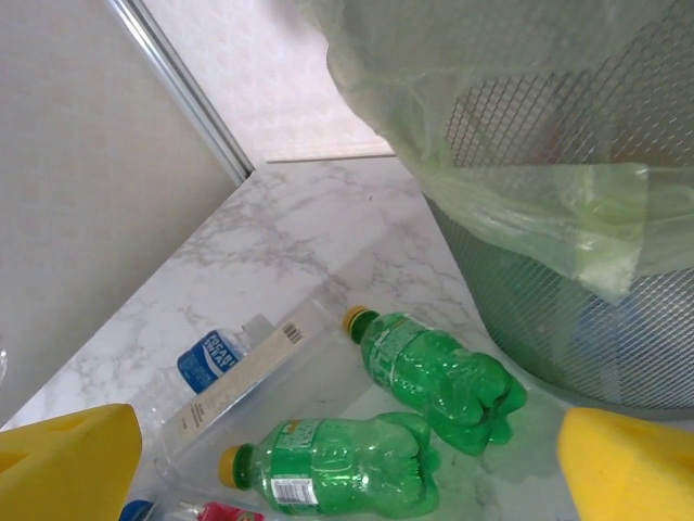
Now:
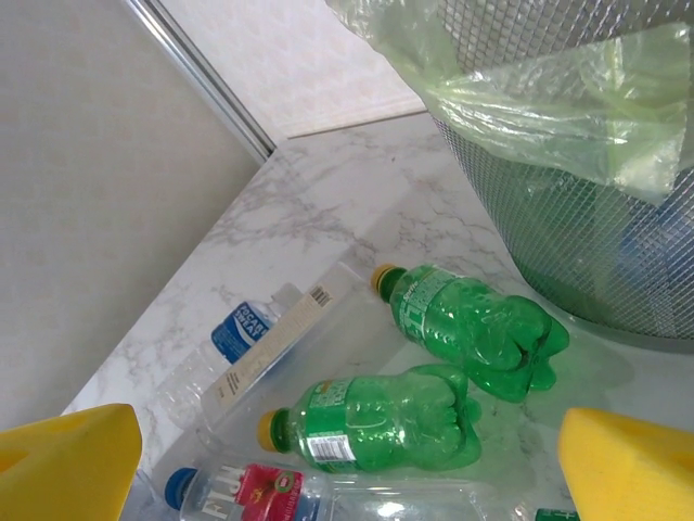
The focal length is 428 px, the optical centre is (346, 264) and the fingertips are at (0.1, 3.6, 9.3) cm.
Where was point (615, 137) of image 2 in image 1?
[582, 244]
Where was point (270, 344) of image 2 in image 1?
[238, 377]
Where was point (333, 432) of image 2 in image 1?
[298, 475]
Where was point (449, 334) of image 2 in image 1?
[416, 385]
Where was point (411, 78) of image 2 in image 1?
[406, 159]
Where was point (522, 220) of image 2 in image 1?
[493, 287]
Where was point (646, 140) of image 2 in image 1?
[608, 251]
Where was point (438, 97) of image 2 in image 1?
[431, 182]
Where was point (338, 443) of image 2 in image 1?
[302, 486]
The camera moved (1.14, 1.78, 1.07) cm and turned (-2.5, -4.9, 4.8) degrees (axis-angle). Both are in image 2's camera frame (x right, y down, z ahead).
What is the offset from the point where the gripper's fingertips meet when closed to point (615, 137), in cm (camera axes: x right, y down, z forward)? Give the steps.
In image 1: (582, 244)
Lens distortion: small
Corrected for the turn = (582, 244) rotated by (2.5, 4.9, -4.8) degrees = (630, 201)
Shift in y = 201 - 137 = 64 px
Pixels from centre = 201 - 264 = -63 px
Depth = (focal length * move down - pixels from centre * move ahead) / shift = (428 * 1.78 - (-63) * 1.07) / 64 = (761.84 - (-67.41)) / 64 = 829.25 / 64 = 13.0 cm
Right of the camera = (x - centre x) * depth / focal length = (615 - 346) * 13.0 / 428 = 8.2 cm
Down from the camera = (y - centre y) * depth / focal length = (137 - 264) * 13.0 / 428 = -3.9 cm
From the fingertips = (right, down, depth) - fingertips = (8.2, -3.9, 13.0) - (0.1, 3.6, 9.3) = (8.1, -7.5, 3.7) cm
Would closing now pinch that exact spot? no
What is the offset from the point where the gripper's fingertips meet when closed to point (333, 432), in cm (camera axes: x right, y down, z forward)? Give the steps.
In image 1: (298, 475)
Lens distortion: small
Corrected for the turn = (298, 475) rotated by (2.5, 4.9, -4.8) degrees = (352, 453)
Shift in y = 453 - 432 = 21 px
Pixels from centre = 453 - 264 = 189 px
Depth = (focal length * move down - pixels from centre * move ahead) / shift = (428 * 1.78 - 189 * 1.07) / 21 = (761.84 - 202.23) / 21 = 559.61 / 21 = 26.6 cm
Right of the camera = (x - centre x) * depth / focal length = (333 - 346) * 26.6 / 428 = -0.8 cm
Down from the camera = (y - centre y) * depth / focal length = (432 - 264) * 26.6 / 428 = 10.4 cm
From the fingertips = (right, down, depth) - fingertips = (-0.8, 10.4, 26.6) - (0.1, 3.6, 9.3) = (-0.9, 6.8, 17.3) cm
Would closing now pinch that exact spot? no
